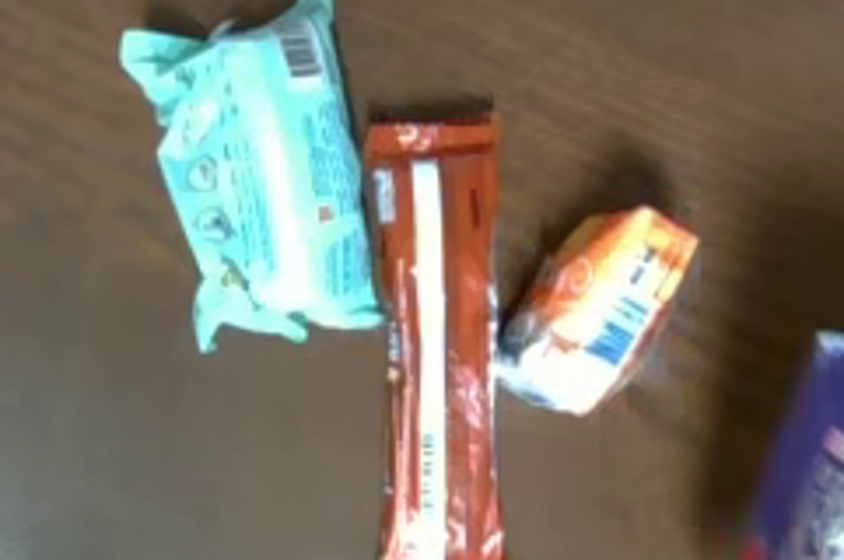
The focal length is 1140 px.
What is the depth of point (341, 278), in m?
0.403
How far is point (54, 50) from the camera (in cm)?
41.6
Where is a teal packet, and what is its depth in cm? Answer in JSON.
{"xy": [246, 89], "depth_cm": 38.5}
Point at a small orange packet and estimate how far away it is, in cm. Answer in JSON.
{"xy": [436, 159], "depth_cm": 41.2}
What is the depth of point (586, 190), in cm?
44.0
